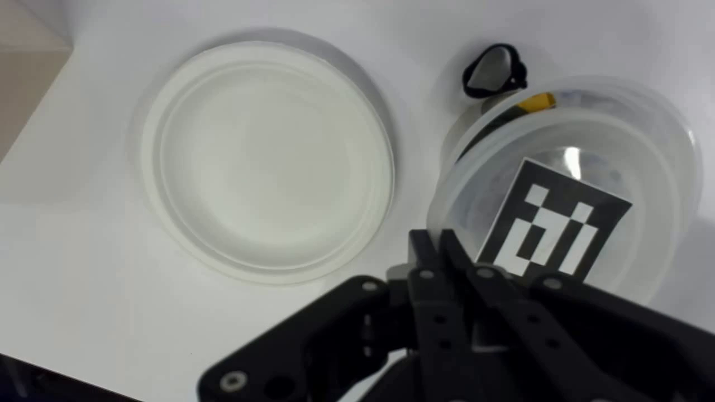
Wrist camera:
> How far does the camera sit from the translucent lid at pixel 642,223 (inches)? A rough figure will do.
~7 in.
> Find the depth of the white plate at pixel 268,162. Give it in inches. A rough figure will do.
~10 in.
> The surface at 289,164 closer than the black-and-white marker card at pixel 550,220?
No.
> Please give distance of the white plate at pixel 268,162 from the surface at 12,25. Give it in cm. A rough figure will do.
~14 cm.
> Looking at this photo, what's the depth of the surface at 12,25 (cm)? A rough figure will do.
~20 cm.
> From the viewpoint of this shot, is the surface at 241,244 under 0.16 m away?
No.
